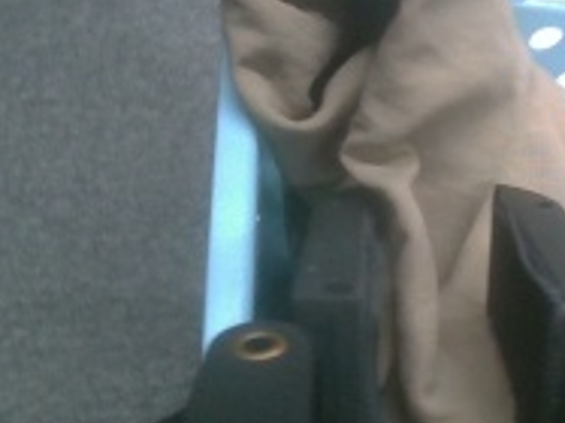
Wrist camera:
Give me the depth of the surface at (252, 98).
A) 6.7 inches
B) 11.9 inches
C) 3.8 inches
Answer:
C
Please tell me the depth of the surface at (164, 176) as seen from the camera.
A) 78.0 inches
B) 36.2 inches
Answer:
B
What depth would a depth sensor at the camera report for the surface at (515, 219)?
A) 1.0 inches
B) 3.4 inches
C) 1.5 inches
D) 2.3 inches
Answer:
B
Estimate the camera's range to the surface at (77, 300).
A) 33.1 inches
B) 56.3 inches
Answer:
A
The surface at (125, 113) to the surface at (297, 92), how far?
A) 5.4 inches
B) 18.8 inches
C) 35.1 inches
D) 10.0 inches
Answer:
C
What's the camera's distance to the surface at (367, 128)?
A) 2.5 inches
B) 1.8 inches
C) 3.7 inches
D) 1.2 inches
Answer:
C
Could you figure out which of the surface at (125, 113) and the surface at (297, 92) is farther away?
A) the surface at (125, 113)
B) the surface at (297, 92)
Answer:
A
